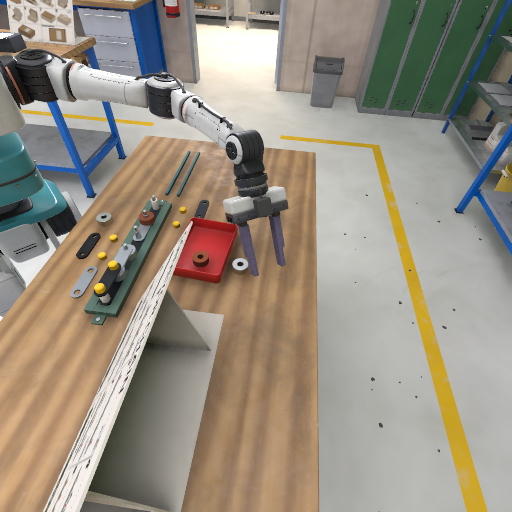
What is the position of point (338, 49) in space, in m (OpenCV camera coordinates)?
(0.938, -2.347, 3.525)

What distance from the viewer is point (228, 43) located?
17.378ft

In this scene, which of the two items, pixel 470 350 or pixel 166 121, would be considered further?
pixel 166 121

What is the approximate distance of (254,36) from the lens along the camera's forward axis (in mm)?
5681

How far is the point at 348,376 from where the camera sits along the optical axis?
1.49 metres

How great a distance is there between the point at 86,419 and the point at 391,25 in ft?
12.50

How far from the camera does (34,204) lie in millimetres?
962

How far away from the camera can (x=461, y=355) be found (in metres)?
1.59

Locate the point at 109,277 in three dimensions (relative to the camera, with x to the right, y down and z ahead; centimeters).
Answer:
(-31.6, 4.6, 66.9)

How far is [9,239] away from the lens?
933mm

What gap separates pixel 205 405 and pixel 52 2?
2.51 metres

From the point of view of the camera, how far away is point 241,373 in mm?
591

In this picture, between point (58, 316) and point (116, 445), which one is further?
point (58, 316)

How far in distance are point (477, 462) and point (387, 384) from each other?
1.377ft

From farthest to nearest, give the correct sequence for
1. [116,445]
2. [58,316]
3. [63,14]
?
1. [63,14]
2. [58,316]
3. [116,445]

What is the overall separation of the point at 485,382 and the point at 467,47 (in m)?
3.17

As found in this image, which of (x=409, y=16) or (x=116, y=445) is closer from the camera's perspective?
(x=116, y=445)

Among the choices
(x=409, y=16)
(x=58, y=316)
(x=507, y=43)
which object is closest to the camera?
(x=58, y=316)

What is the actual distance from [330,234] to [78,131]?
2.19 m

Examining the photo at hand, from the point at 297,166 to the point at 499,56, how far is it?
3.37 m

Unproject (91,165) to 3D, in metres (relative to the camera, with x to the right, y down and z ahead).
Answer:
(-1.198, -0.659, 2.259)

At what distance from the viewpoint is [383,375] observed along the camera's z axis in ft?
4.92

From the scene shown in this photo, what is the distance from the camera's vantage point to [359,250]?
2066 mm
